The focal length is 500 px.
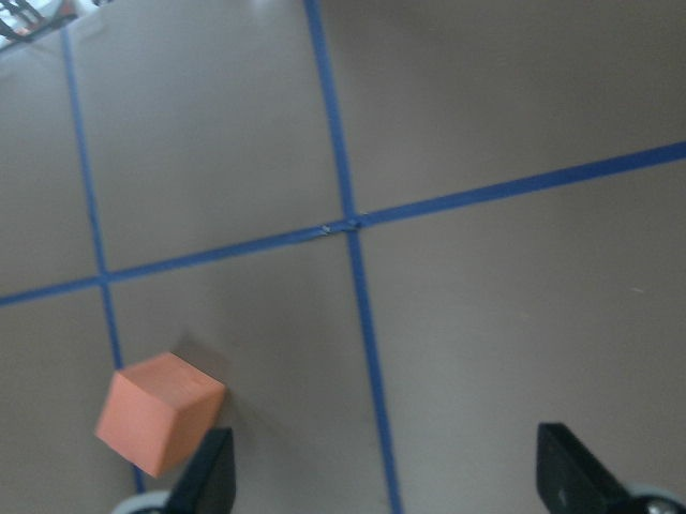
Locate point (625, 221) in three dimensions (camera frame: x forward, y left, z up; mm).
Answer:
(301, -170, 23)

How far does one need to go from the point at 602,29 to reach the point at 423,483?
1.053 feet

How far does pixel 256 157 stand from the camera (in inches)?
15.39

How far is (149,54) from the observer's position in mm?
423

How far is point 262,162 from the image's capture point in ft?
1.277

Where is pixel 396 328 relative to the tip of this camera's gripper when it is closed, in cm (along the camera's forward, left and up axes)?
(19.7, -2.5, 0.8)

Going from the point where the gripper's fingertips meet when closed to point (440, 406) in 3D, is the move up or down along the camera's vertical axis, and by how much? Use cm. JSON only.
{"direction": "down", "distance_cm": 4.6}

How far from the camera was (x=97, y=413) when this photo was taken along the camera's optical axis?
46.9cm

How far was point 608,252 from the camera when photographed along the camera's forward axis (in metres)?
0.305

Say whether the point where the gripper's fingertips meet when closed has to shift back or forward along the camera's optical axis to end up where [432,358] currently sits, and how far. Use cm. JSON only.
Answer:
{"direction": "forward", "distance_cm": 18.9}

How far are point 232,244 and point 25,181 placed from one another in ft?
0.802

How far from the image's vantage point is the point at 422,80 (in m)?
0.340

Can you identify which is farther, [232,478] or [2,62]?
[2,62]

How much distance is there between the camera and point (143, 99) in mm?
428

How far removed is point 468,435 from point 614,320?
0.122 m

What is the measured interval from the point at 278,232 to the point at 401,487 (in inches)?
8.30

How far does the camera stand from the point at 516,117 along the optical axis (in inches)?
12.57

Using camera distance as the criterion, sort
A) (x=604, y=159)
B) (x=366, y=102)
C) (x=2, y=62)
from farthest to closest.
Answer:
(x=2, y=62) > (x=366, y=102) > (x=604, y=159)

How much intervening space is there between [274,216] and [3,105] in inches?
12.79

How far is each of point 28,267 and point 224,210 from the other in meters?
0.236

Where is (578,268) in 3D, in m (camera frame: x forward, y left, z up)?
(0.312, -0.147, -0.006)

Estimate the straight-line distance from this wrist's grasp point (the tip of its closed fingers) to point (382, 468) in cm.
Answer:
22.9

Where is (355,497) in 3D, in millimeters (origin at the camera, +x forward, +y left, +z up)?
(377, -8, -181)

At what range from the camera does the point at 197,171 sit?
0.411 m

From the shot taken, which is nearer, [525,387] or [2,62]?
[525,387]

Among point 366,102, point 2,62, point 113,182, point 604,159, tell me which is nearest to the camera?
point 604,159

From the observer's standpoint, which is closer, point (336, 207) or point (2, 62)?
point (336, 207)
